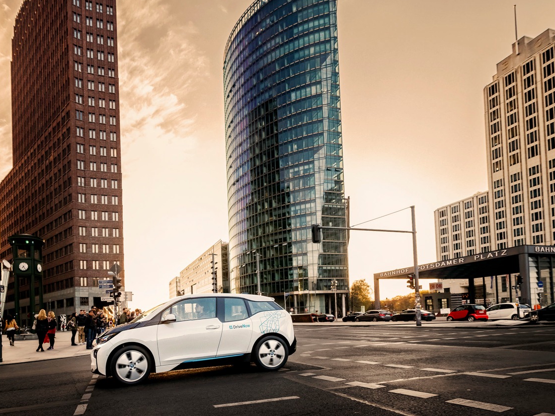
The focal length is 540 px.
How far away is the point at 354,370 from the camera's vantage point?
1028 centimetres

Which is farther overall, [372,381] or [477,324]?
[477,324]

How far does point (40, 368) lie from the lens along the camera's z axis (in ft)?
49.8

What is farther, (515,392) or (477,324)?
(477,324)

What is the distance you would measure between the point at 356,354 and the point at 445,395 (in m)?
6.94

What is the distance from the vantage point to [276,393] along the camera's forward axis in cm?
773

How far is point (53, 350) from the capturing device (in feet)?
79.7

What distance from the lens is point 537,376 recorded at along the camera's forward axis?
8.61m

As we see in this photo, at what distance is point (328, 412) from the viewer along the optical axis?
6301 mm

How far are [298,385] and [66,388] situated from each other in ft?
14.6

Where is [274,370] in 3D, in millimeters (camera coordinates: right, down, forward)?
(-58, 3157, 10485)

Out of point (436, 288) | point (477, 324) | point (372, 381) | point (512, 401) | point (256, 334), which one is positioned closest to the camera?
point (512, 401)

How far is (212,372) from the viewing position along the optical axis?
36.4 ft

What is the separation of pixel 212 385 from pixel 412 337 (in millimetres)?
14239

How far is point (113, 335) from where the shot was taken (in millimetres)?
9611

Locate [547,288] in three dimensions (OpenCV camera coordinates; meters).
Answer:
(23.31, 6.98, 46.50)

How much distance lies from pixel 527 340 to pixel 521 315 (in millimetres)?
28164

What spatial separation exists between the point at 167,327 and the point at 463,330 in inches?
855

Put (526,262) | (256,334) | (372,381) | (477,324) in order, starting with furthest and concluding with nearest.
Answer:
(526,262) > (477,324) > (256,334) > (372,381)

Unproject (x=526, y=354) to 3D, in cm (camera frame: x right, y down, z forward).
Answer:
(564, 333, 1221)

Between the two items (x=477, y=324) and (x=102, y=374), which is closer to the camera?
(x=102, y=374)

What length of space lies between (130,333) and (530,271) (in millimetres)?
43717

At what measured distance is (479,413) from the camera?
19.6ft
